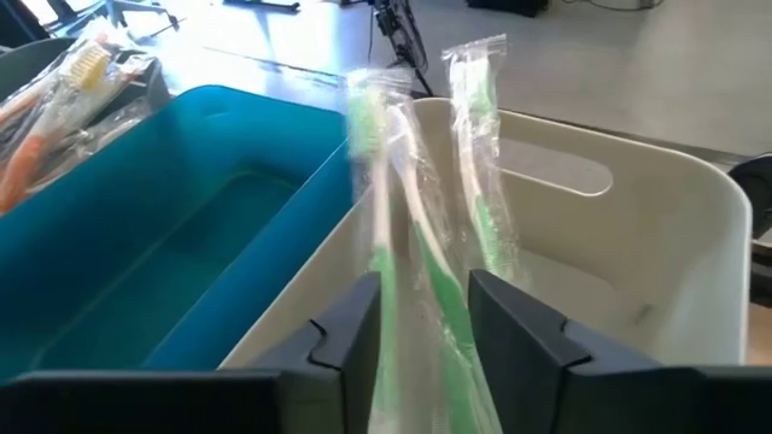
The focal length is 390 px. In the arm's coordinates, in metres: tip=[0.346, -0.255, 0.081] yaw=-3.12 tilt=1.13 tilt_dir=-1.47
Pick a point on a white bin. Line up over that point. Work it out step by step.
White bin: at (636, 246)
Spot straight below the gripper: (442, 354)
Offset right in the image ≈ 0.087 m
Offset up in the image ≈ 0.044 m
Image right, in the arm's axes = (cos(yaw), sin(yaw)) = (cos(-3.12), sin(-3.12)) = (-1.000, -0.022)
Image up, in the arm's axes = (-sin(yaw), cos(yaw)) = (0.022, -1.000)
Move = offset right * image right + offset up * image up = 0.087 * (-1.000, -0.022) + 0.044 * (0.022, -1.000) = (-0.086, -0.046) m
Goal = tip + move = (0.346, -0.255) + (-0.086, -0.046) = (0.260, -0.301) m
Distance to move = sqrt((-0.086)^2 + (-0.046)^2) = 0.098 m
Already lined up (within 0.02 m)? 0.098 >= 0.02, so no
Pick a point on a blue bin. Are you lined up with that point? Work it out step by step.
Blue bin: at (157, 247)
Spot straight below the gripper: (442, 354)
Offset right in the image ≈ -0.173 m
Offset up in the image ≈ 0.092 m
Image right, in the arm's axes = (cos(yaw), sin(yaw)) = (cos(-3.12), sin(-3.12)) = (-1.000, -0.022)
Image up, in the arm's axes = (-sin(yaw), cos(yaw)) = (0.022, -1.000)
Move = offset right * image right + offset up * image up = -0.173 * (-1.000, -0.022) + 0.092 * (0.022, -1.000) = (0.175, -0.088) m
Goal = tip + move = (0.346, -0.255) + (0.175, -0.088) = (0.521, -0.343) m
Distance to move = sqrt(0.175^2 + (-0.088)^2) = 0.196 m
Lined up (within 0.02 m)? 0.196 >= 0.02, so no
